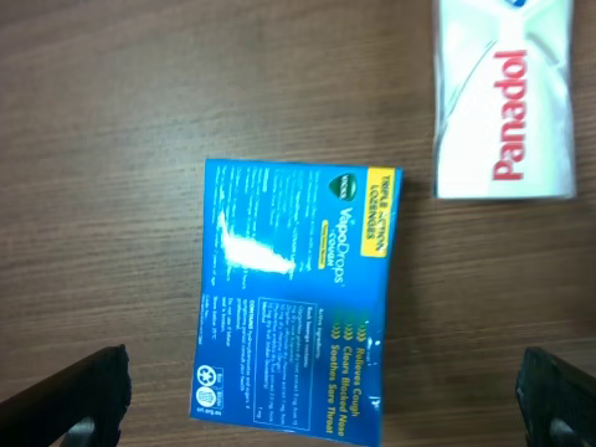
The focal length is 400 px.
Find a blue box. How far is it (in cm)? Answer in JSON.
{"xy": [302, 217], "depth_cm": 15.6}
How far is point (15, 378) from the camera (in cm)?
21.6
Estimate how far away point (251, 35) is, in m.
0.192
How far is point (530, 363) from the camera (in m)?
0.090
